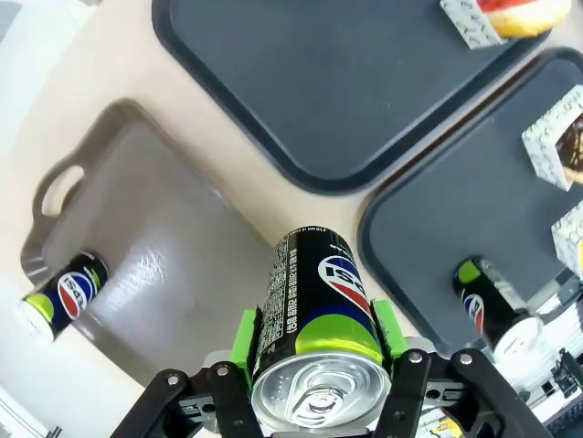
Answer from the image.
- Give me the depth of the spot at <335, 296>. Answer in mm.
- roughly 119 millimeters
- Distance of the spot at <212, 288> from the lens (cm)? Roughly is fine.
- roughly 34 centimeters
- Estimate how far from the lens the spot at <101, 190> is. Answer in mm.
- roughly 300 millimeters
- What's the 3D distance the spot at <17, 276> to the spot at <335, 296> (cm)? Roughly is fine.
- roughly 47 centimeters
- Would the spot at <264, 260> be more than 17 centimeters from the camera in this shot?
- yep
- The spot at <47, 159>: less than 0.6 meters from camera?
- yep
